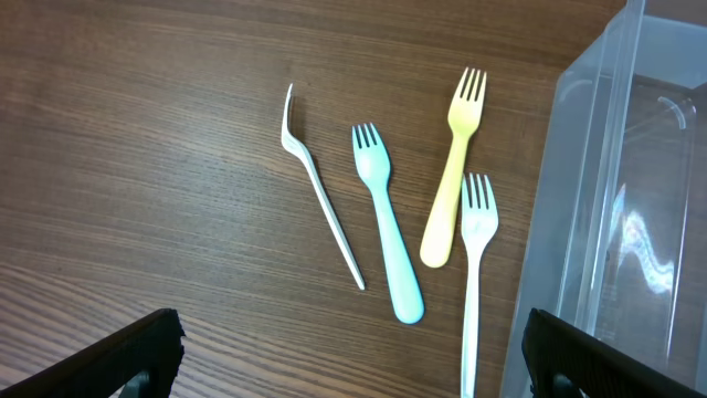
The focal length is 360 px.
Identify whether the container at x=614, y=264 is left or right of the gripper in the image.
Right

depth from camera for the yellow fork at x=467, y=103
Report lengths in inches.
11.3 inches

Test item: indicate whether the thin white fork at x=479, y=213 is located left or right of the gripper.
Right

How much lateral travel brings the tool tip in line with the blue fork at x=369, y=148 (inches)?
Right: 0.5 inches

left/right distance from the fingertips to the yellow fork at x=467, y=103
Report lengths in inches.
Right: 3.6 inches

camera to the container distance pls
Report lengths in inches.
10.6 inches

